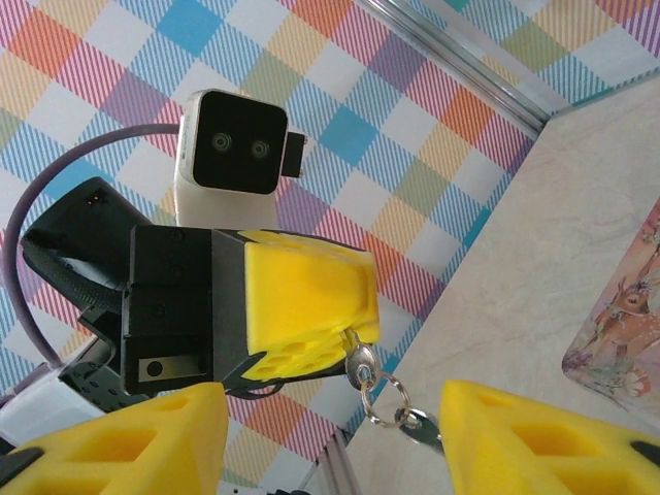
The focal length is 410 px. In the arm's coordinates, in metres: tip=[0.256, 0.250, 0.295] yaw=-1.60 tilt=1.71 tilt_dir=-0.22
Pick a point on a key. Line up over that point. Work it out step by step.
Key: pixel (361, 363)
Going straight down, the gripper lands: below the picture
Error right in the picture ≈ 0.001 m
Error up in the picture ≈ 0.026 m
Picture right, in the arm's axes = (cos(yaw), sin(yaw)) = (cos(-1.60), sin(-1.60)) = (-0.029, -1.000)
Picture up, in the arm's axes = (-sin(yaw), cos(yaw)) = (1.000, -0.029)
Move = error right × picture right + error up × picture up = 0.001 × (-0.029, -1.000) + 0.026 × (1.000, -0.029) = (0.026, -0.002) m
Goal = tip + move = (0.256, 0.250) + (0.026, -0.002) = (0.282, 0.248) m
Distance to move = √(0.026² + (-0.002)²) = 0.026 m
Lined up to begin with (within 0.02 m)? 0.026 ≥ 0.02, so no
